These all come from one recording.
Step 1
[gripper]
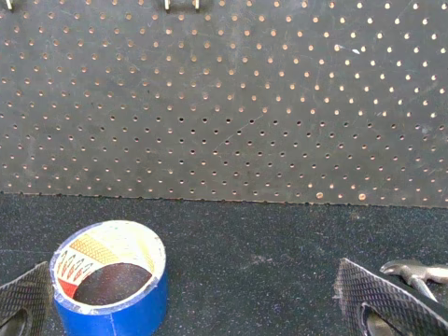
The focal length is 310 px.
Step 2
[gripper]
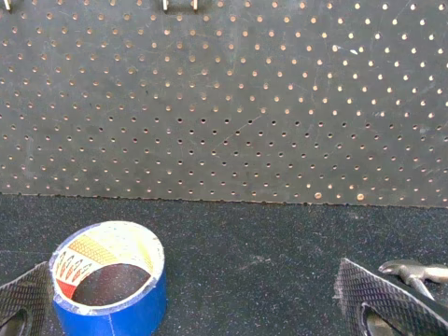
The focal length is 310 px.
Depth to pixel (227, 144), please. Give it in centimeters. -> 34.8 centimetres
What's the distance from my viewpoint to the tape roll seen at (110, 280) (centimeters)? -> 26.9 centimetres
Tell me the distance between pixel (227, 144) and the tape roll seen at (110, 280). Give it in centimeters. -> 18.5 centimetres
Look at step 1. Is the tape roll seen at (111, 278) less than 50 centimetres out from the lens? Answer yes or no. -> yes
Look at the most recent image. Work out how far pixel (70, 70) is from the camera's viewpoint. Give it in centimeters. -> 30.6 centimetres
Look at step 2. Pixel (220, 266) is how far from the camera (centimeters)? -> 29.3 centimetres
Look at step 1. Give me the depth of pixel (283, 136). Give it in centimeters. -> 34.5 centimetres
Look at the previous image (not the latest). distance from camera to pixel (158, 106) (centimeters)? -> 32.6 centimetres
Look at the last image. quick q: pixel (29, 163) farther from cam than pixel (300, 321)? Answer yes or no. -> yes
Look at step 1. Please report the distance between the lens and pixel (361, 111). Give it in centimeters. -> 33.6 centimetres
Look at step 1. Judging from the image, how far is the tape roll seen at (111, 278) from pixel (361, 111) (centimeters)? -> 30.1 centimetres
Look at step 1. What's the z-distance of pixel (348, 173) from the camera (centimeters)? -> 36.9 centimetres
